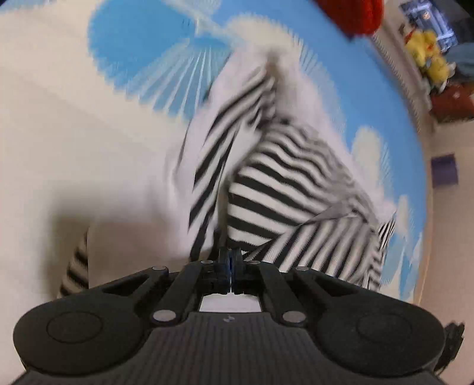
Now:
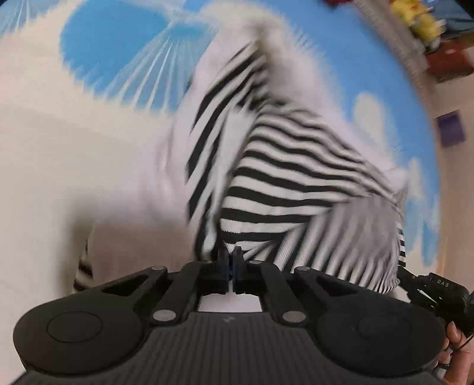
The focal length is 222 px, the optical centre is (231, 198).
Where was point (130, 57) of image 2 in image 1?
[153, 58]
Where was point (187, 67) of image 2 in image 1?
[206, 79]
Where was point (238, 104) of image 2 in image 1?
[248, 123]
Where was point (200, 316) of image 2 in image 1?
on the gripper
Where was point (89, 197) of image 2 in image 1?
[95, 191]
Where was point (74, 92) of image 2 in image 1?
[94, 82]
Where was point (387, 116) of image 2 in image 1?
[383, 151]
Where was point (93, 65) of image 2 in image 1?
[117, 58]
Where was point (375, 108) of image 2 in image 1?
[374, 142]
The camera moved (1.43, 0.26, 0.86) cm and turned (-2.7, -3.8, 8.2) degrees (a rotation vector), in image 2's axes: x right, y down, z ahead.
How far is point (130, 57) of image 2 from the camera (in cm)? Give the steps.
Same point in image 1: (153, 58)
Lens distortion: too large to triangulate
Estimated depth ≈ 16.5 cm
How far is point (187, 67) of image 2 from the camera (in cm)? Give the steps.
Same point in image 1: (206, 79)
Lens distortion: too large to triangulate
Estimated depth ≈ 19.2 cm
